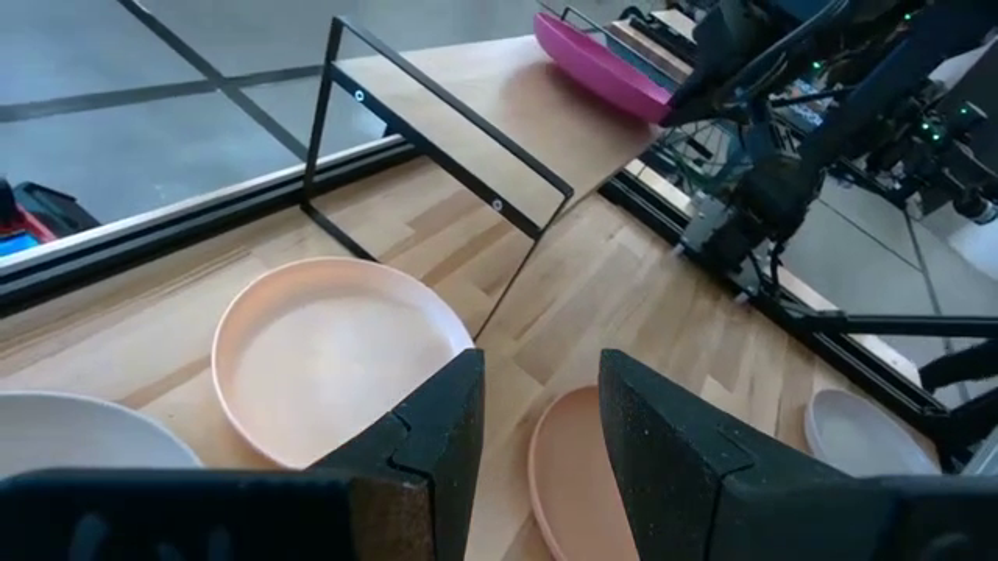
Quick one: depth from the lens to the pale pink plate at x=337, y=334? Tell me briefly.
38.7 centimetres, roughly.
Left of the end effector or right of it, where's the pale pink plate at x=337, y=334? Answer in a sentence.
I'm going with left.
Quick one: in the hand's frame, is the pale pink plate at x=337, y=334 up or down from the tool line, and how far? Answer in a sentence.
It's 11.2 centimetres down in the gripper's frame.
